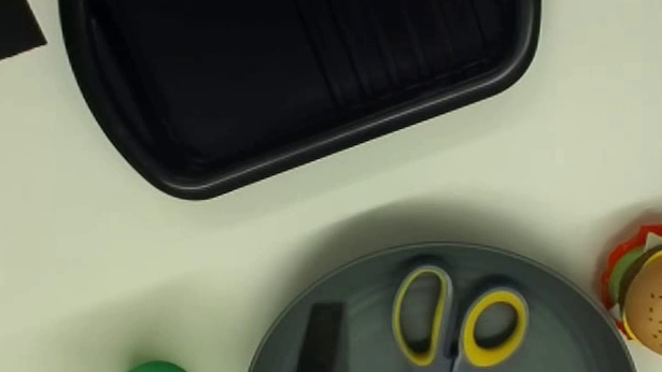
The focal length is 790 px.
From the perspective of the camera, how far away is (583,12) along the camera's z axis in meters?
0.44

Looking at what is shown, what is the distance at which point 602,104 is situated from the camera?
1.483 ft

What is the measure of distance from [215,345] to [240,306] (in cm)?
3.3

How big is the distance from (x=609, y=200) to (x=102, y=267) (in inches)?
12.48

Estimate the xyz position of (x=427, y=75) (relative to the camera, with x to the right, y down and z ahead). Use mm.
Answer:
(56, -64, 457)

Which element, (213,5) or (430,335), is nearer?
(213,5)

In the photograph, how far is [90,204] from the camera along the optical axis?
500 mm

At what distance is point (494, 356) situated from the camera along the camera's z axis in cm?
47.8

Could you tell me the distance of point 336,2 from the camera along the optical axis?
1.485ft

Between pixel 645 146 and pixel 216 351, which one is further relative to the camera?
pixel 216 351

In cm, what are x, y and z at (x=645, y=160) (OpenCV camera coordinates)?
(18.8, -1.5, 45.8)

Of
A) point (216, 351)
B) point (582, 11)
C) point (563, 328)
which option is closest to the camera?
point (582, 11)

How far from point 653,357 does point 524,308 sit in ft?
0.33

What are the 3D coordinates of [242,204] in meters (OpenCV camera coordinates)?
(-0.053, 0.012, 0.490)

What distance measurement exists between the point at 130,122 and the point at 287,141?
3.45 inches

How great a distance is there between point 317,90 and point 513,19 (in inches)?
4.69

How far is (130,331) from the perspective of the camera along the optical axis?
20.43 inches

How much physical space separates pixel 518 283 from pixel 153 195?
0.23m

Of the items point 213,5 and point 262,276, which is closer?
point 213,5

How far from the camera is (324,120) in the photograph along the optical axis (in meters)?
0.46

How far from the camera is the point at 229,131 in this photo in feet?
1.57

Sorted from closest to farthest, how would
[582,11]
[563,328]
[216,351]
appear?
[582,11] → [563,328] → [216,351]

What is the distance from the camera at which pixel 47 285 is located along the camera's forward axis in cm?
51.6
